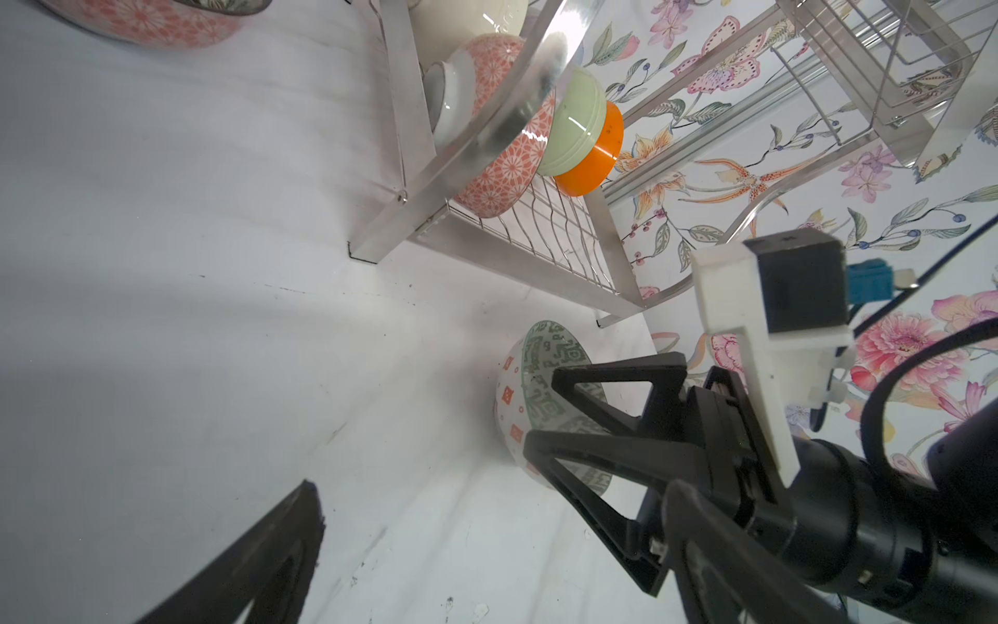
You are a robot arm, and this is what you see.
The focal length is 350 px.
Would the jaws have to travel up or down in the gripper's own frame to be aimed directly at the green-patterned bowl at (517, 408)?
Down
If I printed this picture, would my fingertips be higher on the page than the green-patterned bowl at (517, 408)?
No
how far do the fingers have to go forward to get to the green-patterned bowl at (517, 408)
~106 millimeters
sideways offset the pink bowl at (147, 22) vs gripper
136 millimeters left
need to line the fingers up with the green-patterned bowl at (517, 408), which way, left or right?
Right
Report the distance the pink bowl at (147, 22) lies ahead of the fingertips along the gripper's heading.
~112 millimeters
